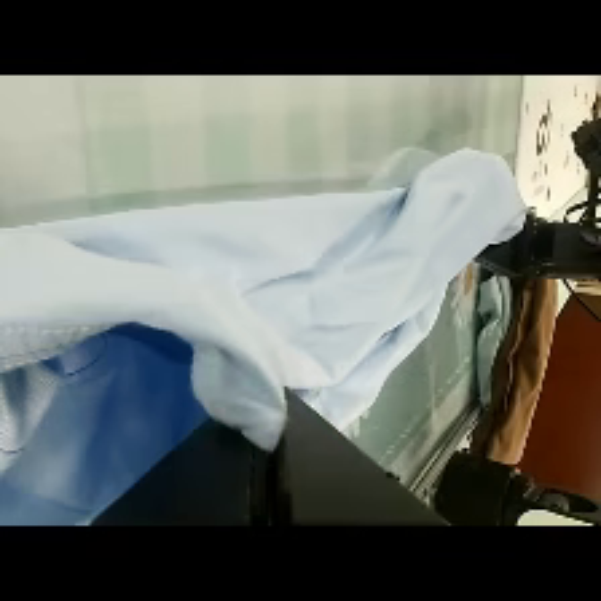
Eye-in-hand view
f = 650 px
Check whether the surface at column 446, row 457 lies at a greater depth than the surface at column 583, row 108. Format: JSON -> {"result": false}
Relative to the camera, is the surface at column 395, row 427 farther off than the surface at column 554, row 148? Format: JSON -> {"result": false}
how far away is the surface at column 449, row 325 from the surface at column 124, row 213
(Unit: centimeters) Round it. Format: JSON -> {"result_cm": 49}
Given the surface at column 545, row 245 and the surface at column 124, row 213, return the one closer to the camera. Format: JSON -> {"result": "surface at column 124, row 213"}
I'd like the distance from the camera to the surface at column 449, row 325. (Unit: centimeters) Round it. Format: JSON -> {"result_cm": 70}
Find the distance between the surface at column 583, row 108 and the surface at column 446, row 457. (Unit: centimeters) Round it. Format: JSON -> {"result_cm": 75}
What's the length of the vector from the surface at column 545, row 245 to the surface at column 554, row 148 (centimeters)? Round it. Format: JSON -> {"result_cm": 46}
